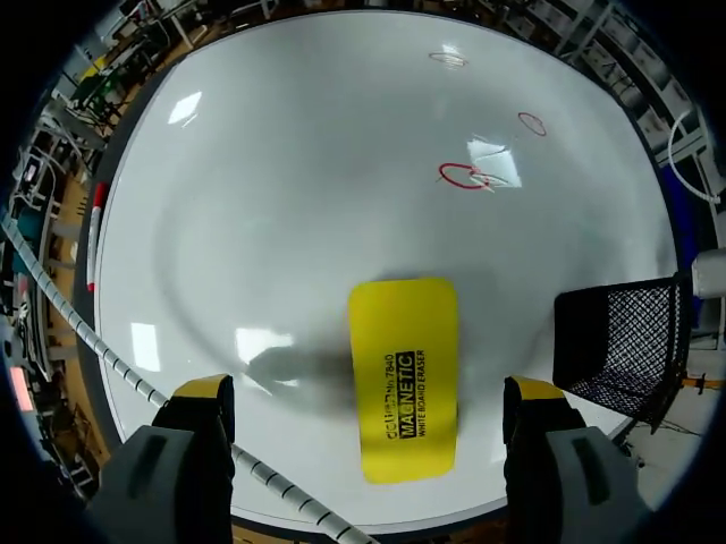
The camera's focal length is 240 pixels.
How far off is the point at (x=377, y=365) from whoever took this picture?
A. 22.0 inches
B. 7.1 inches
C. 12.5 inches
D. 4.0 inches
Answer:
D. 4.0 inches
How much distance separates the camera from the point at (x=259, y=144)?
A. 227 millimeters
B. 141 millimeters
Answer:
B. 141 millimeters
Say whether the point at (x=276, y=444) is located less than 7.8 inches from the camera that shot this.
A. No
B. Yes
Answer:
B. Yes
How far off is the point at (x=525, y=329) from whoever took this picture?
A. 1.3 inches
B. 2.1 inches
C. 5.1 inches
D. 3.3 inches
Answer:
C. 5.1 inches
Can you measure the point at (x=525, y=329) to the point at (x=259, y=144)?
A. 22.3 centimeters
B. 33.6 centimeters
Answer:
A. 22.3 centimeters
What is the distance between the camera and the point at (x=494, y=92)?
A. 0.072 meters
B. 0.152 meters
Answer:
B. 0.152 meters
